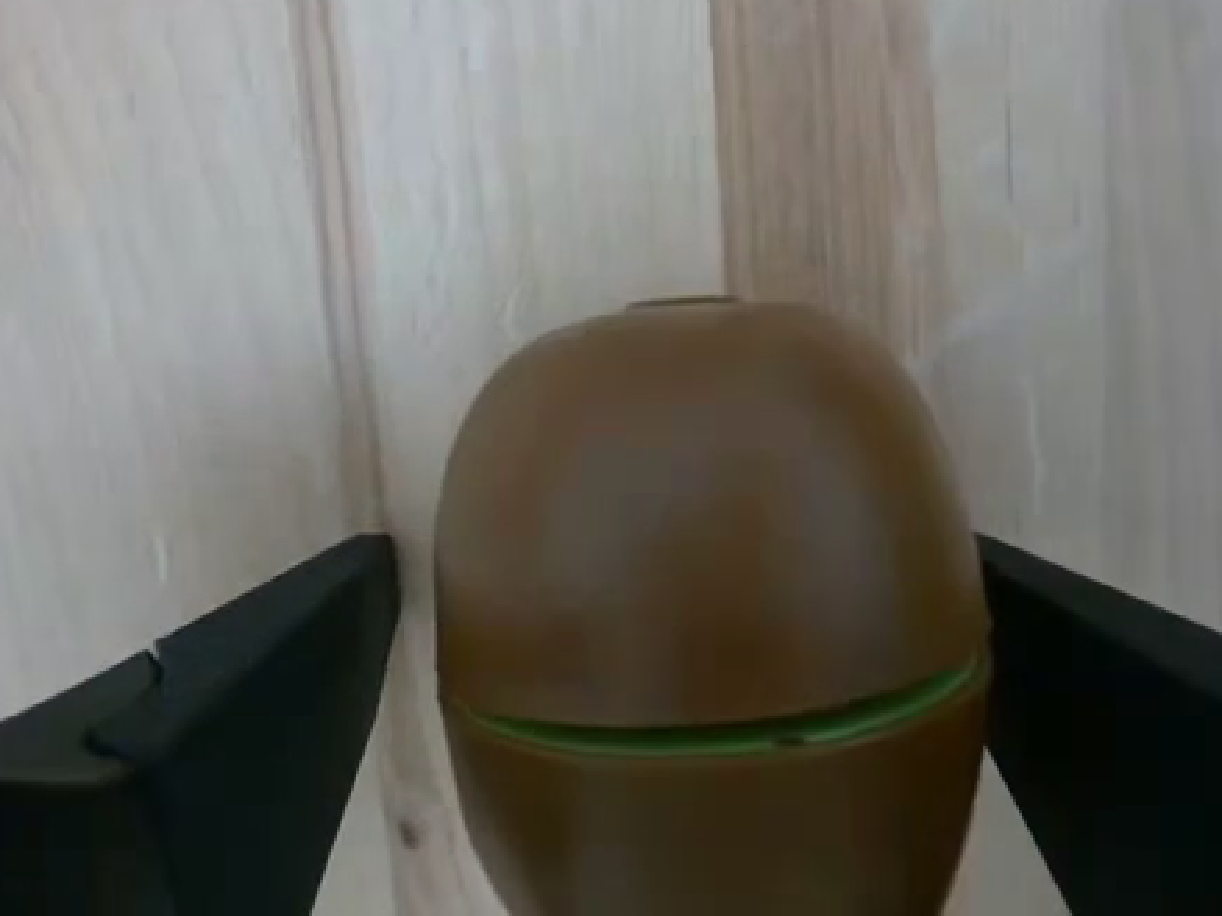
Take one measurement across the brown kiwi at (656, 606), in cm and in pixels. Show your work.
Physical size ≈ 5.1 cm
Edge pixels: (438, 606), (986, 606)
Size in pixels = 986 − 438 = 548 px
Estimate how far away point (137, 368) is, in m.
0.10
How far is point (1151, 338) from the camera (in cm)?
11.0
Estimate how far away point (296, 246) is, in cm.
10.4
